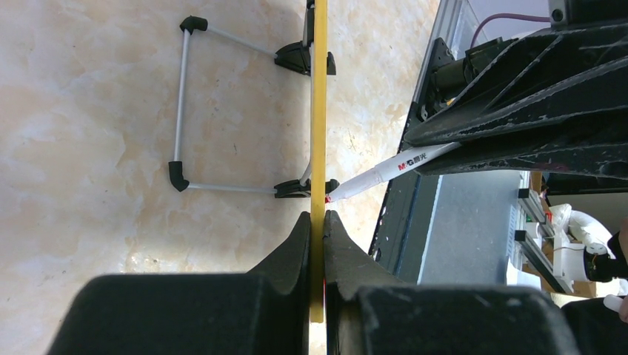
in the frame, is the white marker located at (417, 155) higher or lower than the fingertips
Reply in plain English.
The white marker located at (417, 155) is higher in the frame.
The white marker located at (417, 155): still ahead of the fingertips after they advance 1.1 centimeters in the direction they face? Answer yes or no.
yes
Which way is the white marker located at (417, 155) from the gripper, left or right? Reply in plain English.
To reach the white marker located at (417, 155), the hand has to go right.
